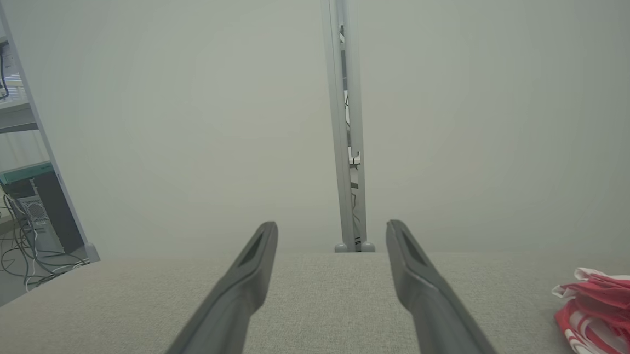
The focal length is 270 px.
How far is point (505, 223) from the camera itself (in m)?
0.629

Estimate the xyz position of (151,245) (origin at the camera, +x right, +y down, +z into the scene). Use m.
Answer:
(-0.549, 0.230, 0.922)

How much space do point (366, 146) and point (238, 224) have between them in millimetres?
440

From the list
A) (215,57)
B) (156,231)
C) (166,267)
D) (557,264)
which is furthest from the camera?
(156,231)

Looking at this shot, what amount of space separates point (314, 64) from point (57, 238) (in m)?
1.612

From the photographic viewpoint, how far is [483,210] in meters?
0.635

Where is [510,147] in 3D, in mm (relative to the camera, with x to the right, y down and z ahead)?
(433, -66, 578)

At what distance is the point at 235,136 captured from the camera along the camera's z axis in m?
0.732

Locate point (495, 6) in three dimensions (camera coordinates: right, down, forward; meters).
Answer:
(0.352, -0.335, 0.505)

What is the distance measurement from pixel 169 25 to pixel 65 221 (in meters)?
1.391

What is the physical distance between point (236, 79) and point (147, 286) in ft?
1.622

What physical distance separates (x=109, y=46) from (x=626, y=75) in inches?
46.97

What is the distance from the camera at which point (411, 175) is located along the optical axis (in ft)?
2.154

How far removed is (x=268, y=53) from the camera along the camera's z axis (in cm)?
64.8

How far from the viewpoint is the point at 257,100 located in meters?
0.690

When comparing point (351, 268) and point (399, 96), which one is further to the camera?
point (399, 96)

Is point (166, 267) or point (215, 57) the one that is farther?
point (215, 57)

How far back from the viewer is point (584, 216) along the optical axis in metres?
0.573

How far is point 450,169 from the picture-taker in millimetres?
628

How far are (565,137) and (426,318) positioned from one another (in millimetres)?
700

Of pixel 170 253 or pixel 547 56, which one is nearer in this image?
pixel 547 56

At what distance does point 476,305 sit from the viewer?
0.297 metres

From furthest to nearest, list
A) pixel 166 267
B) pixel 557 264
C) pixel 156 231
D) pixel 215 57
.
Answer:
pixel 156 231, pixel 215 57, pixel 166 267, pixel 557 264
